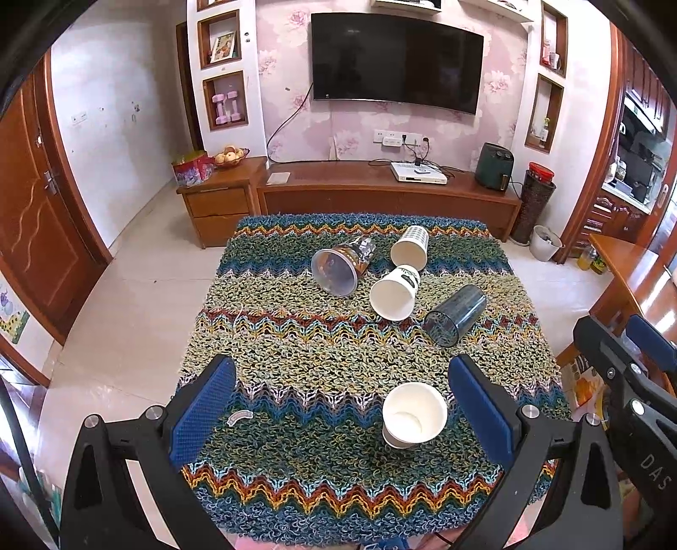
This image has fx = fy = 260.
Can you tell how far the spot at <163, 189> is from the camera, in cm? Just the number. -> 216.7
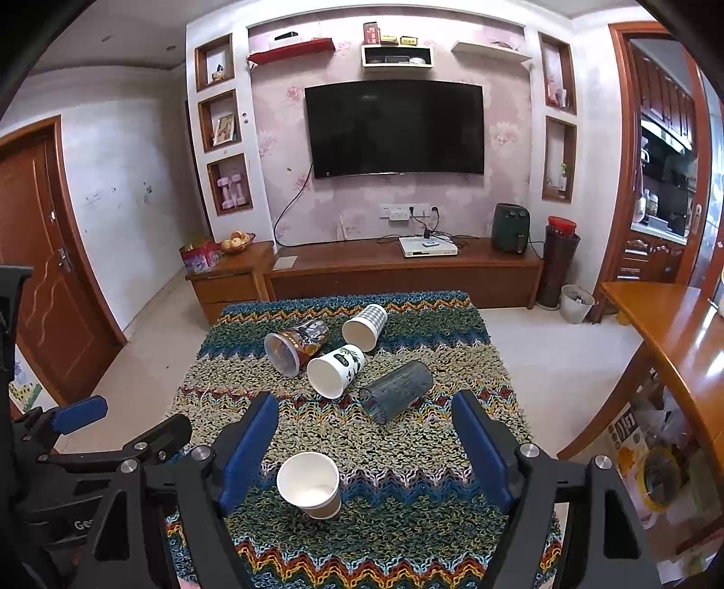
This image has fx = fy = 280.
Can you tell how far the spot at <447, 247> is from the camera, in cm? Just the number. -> 154.8
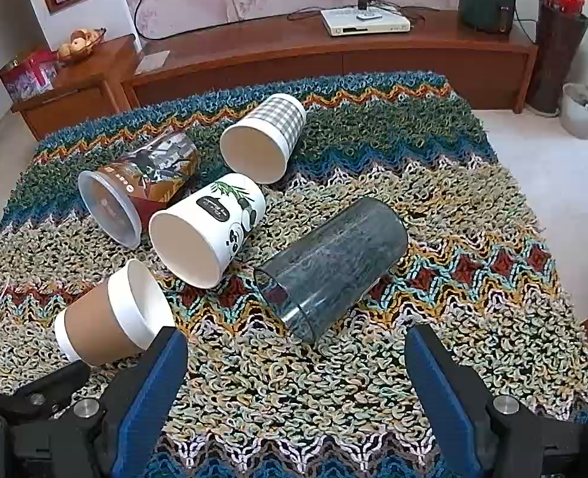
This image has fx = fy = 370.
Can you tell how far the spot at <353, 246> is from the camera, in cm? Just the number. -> 24.8
